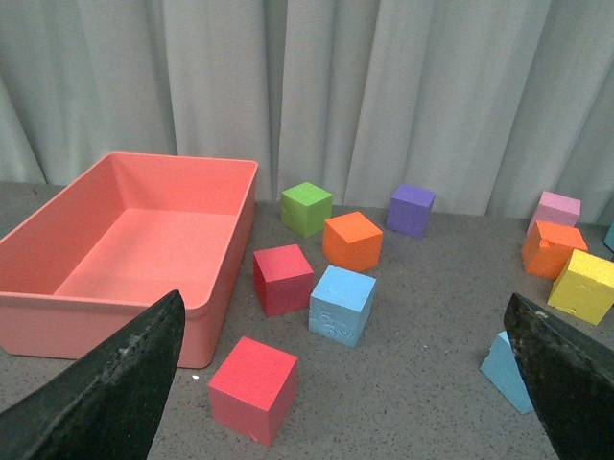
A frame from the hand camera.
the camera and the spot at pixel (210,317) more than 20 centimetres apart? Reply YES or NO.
YES.
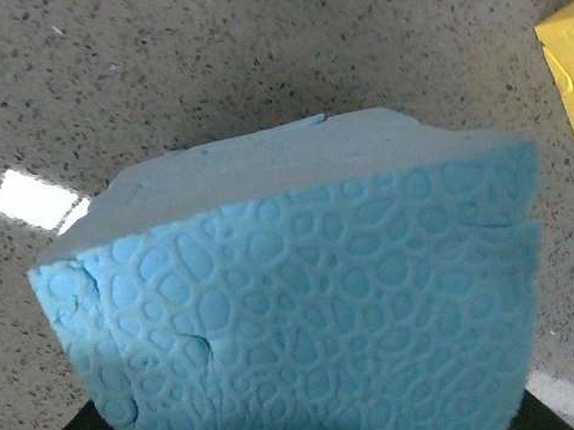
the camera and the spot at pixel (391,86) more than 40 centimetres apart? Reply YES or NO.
NO.
